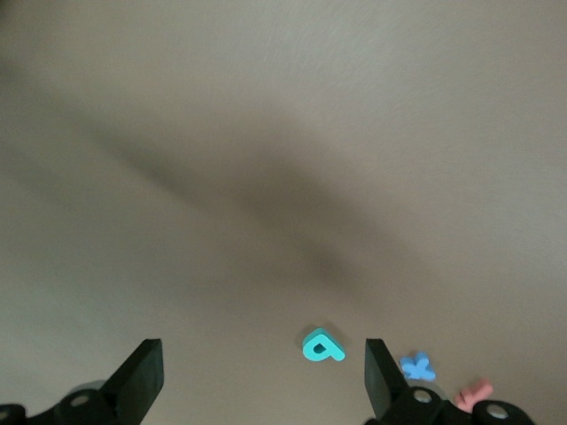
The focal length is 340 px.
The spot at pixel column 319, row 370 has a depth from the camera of 29 centimeters.
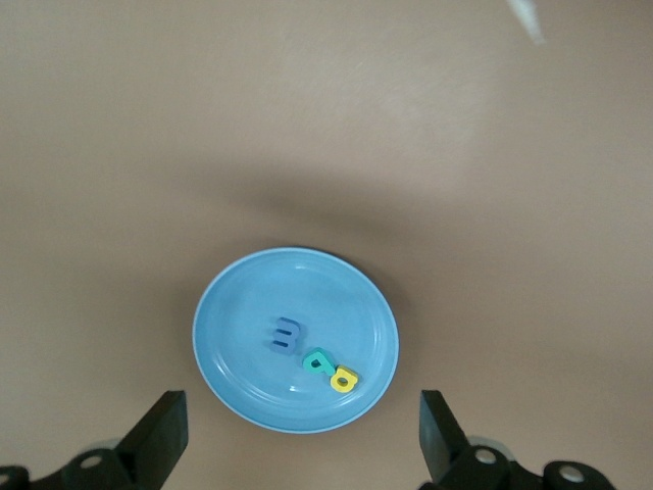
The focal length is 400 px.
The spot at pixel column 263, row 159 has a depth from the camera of 36 centimeters.
